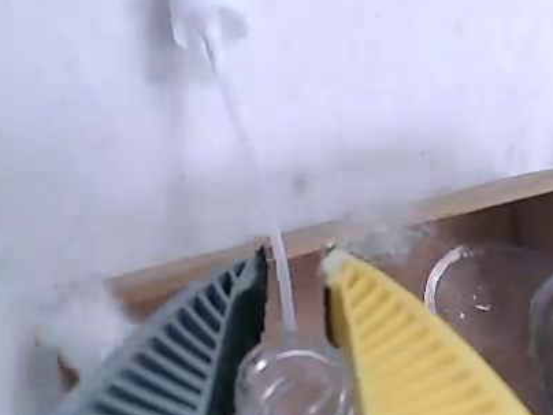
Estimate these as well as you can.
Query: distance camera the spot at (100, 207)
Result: The camera sees the spot at (100, 207) at a depth of 207 millimeters.
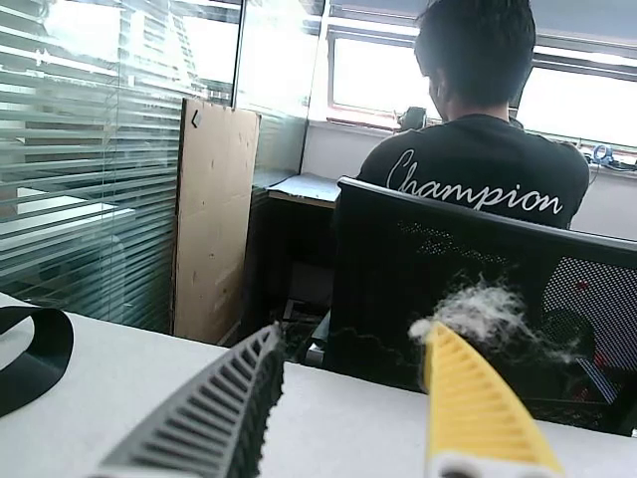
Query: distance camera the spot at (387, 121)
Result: The camera sees the spot at (387, 121) at a depth of 2137 millimeters.
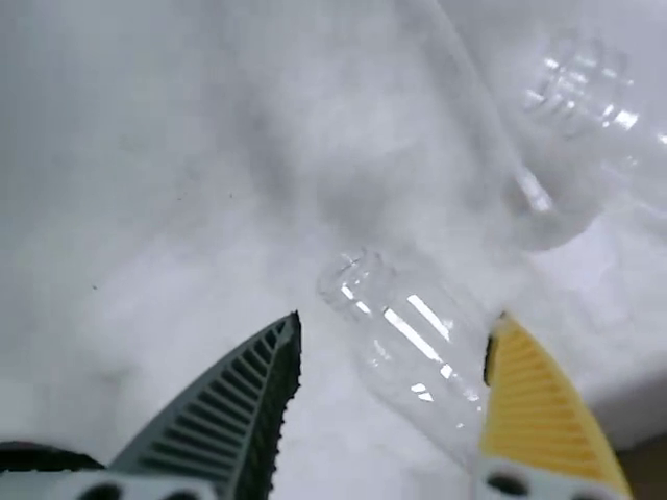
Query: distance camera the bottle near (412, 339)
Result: The camera sees the bottle near (412, 339) at a depth of 171 millimeters.
